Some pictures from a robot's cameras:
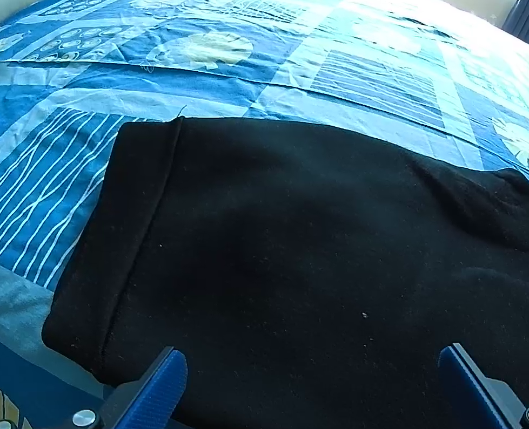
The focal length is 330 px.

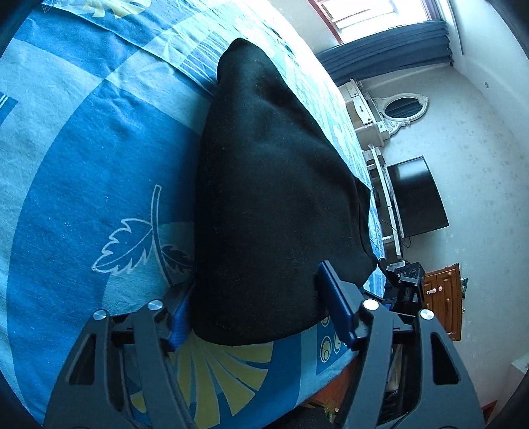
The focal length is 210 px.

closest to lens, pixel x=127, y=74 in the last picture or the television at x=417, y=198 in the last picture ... Pixel x=127, y=74 in the last picture.
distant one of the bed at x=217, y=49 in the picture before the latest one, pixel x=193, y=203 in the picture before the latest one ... The bed at x=217, y=49 in the picture before the latest one.
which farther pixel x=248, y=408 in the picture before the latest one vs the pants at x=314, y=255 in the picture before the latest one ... The pants at x=314, y=255 in the picture before the latest one.
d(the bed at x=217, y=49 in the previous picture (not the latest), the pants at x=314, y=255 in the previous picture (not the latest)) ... 327 millimetres.
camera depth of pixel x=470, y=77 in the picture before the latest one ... 456 millimetres.
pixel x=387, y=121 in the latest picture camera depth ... 2291 millimetres.
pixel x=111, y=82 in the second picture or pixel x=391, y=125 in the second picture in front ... Pixel x=111, y=82 in the second picture.
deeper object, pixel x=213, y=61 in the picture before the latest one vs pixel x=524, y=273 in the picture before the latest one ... Pixel x=213, y=61 in the picture before the latest one.
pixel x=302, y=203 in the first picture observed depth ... 168 millimetres.
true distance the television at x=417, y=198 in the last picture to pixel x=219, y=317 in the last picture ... 2206 millimetres.
